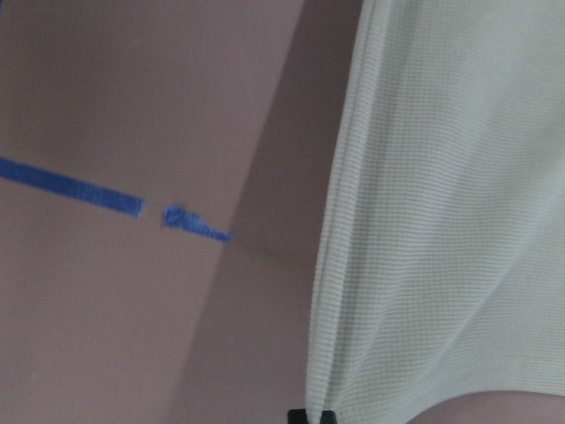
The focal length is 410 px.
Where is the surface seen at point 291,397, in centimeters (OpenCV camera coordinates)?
(0.5, 10.4, 23.4)

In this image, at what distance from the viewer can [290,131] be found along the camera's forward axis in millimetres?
210

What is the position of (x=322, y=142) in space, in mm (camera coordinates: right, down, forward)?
(21, -37, 214)

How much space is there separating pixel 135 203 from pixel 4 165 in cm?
6.3

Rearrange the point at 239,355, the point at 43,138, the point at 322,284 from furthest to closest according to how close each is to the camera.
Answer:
the point at 239,355 → the point at 43,138 → the point at 322,284

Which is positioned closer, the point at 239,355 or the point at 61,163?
the point at 61,163

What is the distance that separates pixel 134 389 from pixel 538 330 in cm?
24.0

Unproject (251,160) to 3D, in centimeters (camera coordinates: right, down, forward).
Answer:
(-1.6, -2.8, 21.0)

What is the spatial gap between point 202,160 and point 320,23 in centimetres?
9.0

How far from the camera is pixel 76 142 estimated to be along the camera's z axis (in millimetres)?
200

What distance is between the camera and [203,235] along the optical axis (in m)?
0.214

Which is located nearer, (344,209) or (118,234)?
(344,209)

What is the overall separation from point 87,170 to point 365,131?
135 mm

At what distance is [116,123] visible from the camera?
20.1 cm

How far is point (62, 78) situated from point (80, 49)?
1.6 centimetres

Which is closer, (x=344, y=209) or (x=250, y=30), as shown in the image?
(x=344, y=209)

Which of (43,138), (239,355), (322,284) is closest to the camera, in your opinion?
(322,284)

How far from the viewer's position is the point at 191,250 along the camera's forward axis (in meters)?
0.215

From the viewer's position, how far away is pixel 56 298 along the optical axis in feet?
0.695

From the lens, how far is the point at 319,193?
0.219m

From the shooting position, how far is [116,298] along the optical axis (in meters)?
0.215

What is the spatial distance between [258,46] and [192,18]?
0.034 m

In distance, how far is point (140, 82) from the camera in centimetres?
19.9
